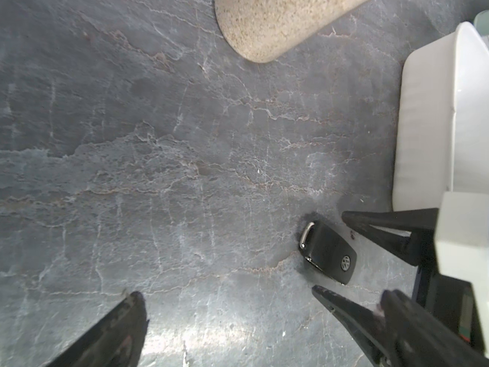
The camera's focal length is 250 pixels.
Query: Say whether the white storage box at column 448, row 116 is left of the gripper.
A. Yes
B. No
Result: B.
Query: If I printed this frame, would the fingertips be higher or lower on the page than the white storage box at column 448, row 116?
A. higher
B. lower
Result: B.
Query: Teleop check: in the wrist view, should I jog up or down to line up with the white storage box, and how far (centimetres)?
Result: Up: 1.0 centimetres
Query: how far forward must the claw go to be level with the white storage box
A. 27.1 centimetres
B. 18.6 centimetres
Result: B.
